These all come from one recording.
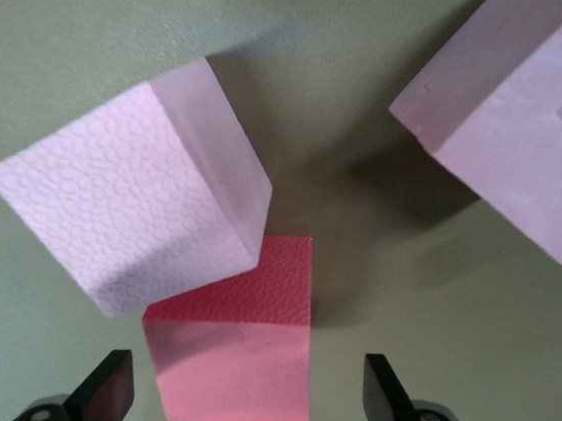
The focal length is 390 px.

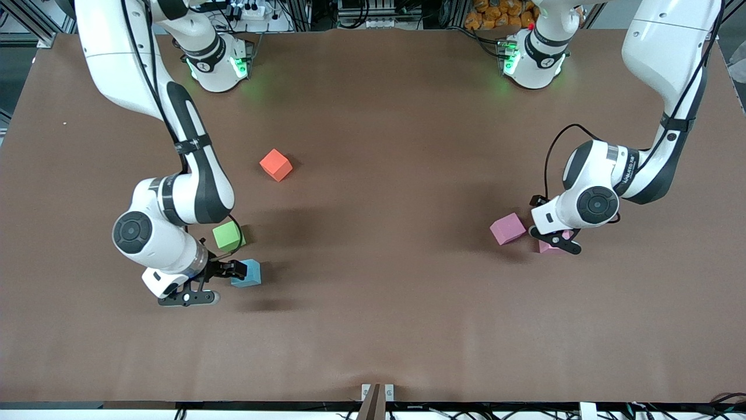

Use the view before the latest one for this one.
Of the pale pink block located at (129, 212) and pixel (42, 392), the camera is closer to the pale pink block located at (129, 212).
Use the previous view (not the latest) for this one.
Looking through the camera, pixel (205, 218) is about 11.1cm away.
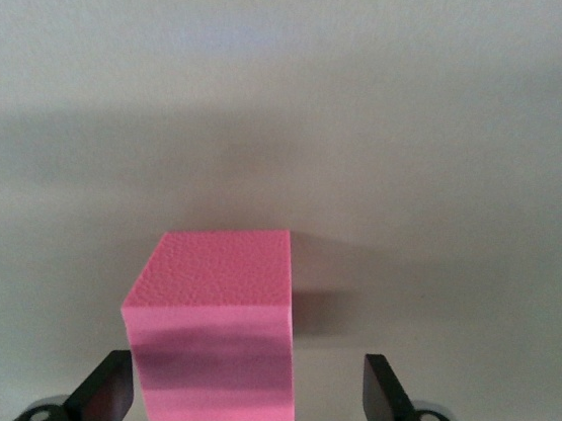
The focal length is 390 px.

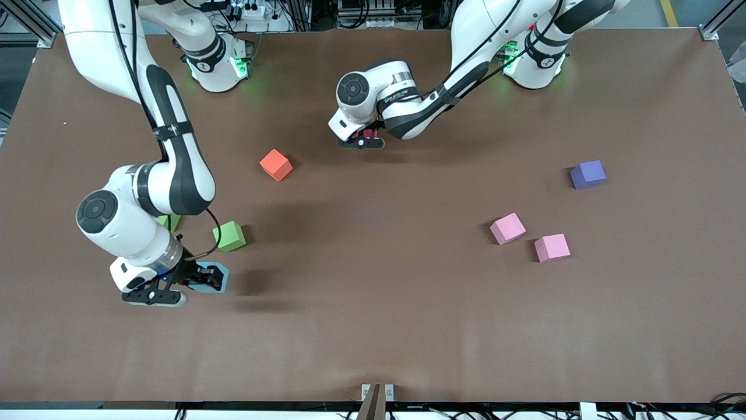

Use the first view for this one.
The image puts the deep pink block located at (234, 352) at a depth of 14.0cm.
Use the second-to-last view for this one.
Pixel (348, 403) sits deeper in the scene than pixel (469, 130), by 6.3cm.
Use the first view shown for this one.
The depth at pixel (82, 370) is 23.5cm.
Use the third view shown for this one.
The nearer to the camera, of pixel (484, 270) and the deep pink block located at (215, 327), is the deep pink block located at (215, 327).
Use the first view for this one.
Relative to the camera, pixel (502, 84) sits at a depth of 9.3cm.
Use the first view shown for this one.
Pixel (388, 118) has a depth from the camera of 15.6cm.
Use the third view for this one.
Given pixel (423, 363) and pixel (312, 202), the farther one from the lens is pixel (423, 363).
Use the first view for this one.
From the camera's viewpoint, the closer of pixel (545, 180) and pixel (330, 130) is pixel (545, 180).
